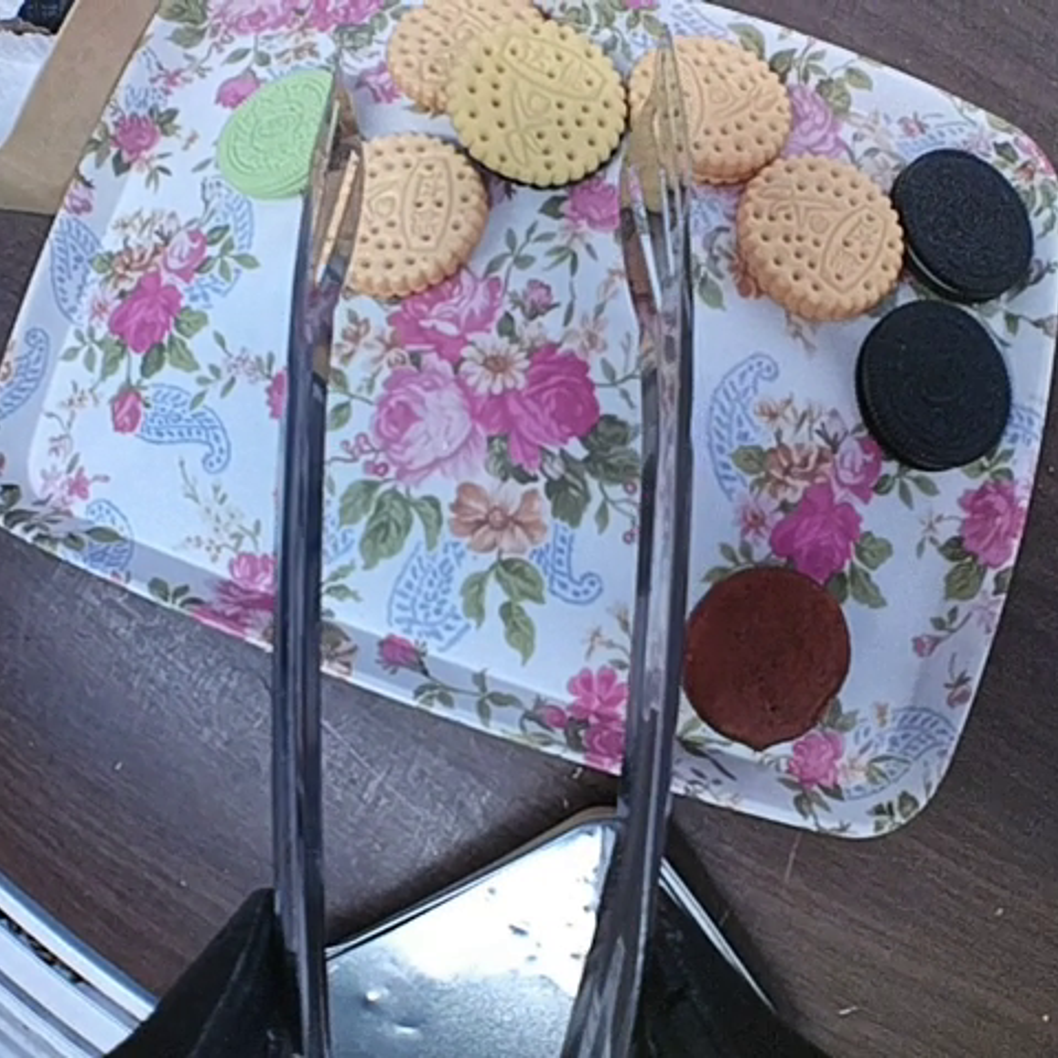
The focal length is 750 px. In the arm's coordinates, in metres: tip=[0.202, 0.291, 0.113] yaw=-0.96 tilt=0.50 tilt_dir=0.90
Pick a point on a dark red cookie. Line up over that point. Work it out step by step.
Dark red cookie: at (768, 633)
Spot straight below the gripper: (518, 751)
Gap right in the picture ~ 0.063 m
Gap up in the picture ~ 0.032 m
Picture right, in the arm's axes = (cos(yaw), sin(yaw)) = (cos(-0.96), sin(-0.96)) = (0.574, -0.819)
Picture up, in the arm's axes = (-sin(yaw), cos(yaw)) = (0.819, 0.574)
Move = gap right * picture right + gap up * picture up = 0.063 * (0.574, -0.819) + 0.032 * (0.819, 0.574) = (0.062, -0.033) m
Goal = tip + move = (0.202, 0.291) + (0.062, -0.033) = (0.264, 0.258) m
Distance to move = sqrt(0.062**2 + (-0.033)**2) = 0.070 m
Lined up already (within 0.02 m)? 0.070 >= 0.02, so no
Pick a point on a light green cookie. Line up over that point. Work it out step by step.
Light green cookie: at (267, 137)
Spot straight below the gripper: (518, 751)
Gap right in the picture ~ -0.065 m
Gap up in the picture ~ 0.175 m
Picture right, in the arm's axes = (cos(yaw), sin(yaw)) = (cos(-0.96), sin(-0.96)) = (0.574, -0.819)
Picture up, in the arm's axes = (-sin(yaw), cos(yaw)) = (0.819, 0.574)
Move = gap right * picture right + gap up * picture up = -0.065 * (0.574, -0.819) + 0.175 * (0.819, 0.574) = (0.106, 0.154) m
Goal = tip + move = (0.202, 0.291) + (0.106, 0.154) = (0.308, 0.445) m
Distance to move = sqrt(0.106**2 + 0.154**2) = 0.187 m
Lined up already (within 0.02 m)? 0.187 >= 0.02, so no
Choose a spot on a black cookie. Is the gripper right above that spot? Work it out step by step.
Black cookie: at (933, 375)
Spot straight below the gripper: (518, 751)
Gap right in the picture ~ 0.114 m
Gap up in the picture ~ 0.095 m
Picture right, in the arm's axes = (cos(yaw), sin(yaw)) = (cos(-0.96), sin(-0.96)) = (0.574, -0.819)
Picture up, in the arm's axes = (-sin(yaw), cos(yaw)) = (0.819, 0.574)
Move = gap right * picture right + gap up * picture up = 0.114 * (0.574, -0.819) + 0.095 * (0.819, 0.574) = (0.143, -0.039) m
Goal = tip + move = (0.202, 0.291) + (0.143, -0.039) = (0.345, 0.252) m
Distance to move = sqrt(0.143**2 + (-0.039)**2) = 0.148 m
Lined up (within 0.02 m)? 0.148 >= 0.02, so no
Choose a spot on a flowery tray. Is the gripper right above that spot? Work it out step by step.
Flowery tray: at (483, 402)
Spot straight below the gripper: (518, 751)
Gap right in the picture ~ -0.006 m
Gap up in the picture ~ 0.092 m
Picture right, in the arm's axes = (cos(yaw), sin(yaw)) = (cos(-0.96), sin(-0.96)) = (0.574, -0.819)
Picture up, in the arm's axes = (-sin(yaw), cos(yaw)) = (0.819, 0.574)
Move = gap right * picture right + gap up * picture up = -0.006 * (0.574, -0.819) + 0.092 * (0.819, 0.574) = (0.072, 0.058) m
Goal = tip + move = (0.202, 0.291) + (0.072, 0.058) = (0.274, 0.349) m
Distance to move = sqrt(0.072**2 + 0.058**2) = 0.092 m
Lined up (within 0.02 m)? 0.092 >= 0.02, so no
